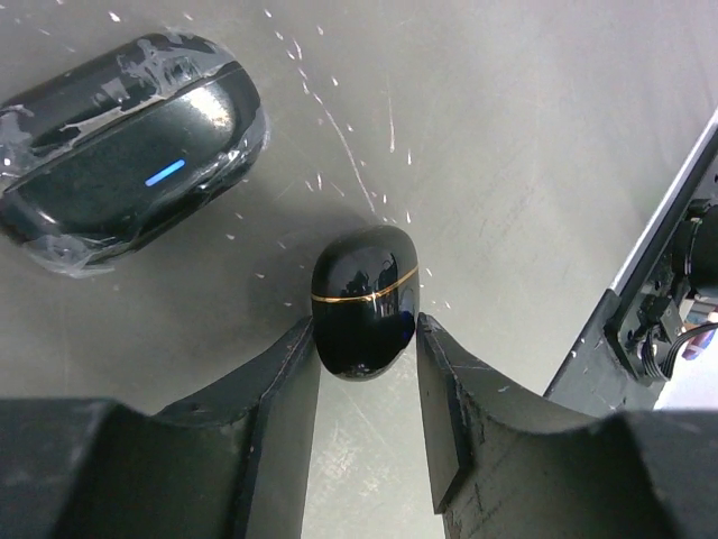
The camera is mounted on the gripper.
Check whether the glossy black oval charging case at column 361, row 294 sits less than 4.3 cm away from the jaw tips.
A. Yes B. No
A.
